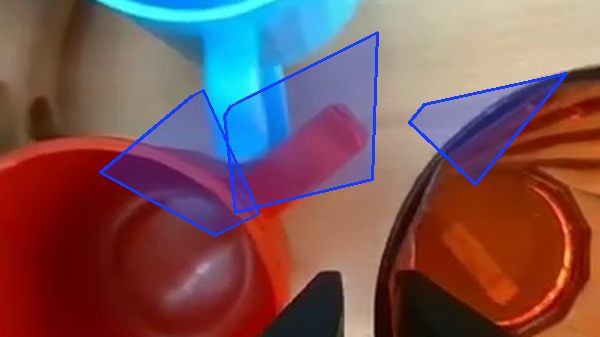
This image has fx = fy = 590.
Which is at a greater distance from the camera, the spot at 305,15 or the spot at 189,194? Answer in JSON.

{"estimate": "spot at 189,194"}

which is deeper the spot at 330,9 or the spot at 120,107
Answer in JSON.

{"estimate": "spot at 120,107"}

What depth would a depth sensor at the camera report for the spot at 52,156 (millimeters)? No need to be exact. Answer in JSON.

{"estimate_mm": 130}

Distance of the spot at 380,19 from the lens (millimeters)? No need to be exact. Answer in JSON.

{"estimate_mm": 218}

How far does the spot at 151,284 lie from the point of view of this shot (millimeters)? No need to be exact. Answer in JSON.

{"estimate_mm": 214}

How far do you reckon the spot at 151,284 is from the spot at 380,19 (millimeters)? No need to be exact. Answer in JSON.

{"estimate_mm": 128}

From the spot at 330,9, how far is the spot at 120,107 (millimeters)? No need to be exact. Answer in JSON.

{"estimate_mm": 99}

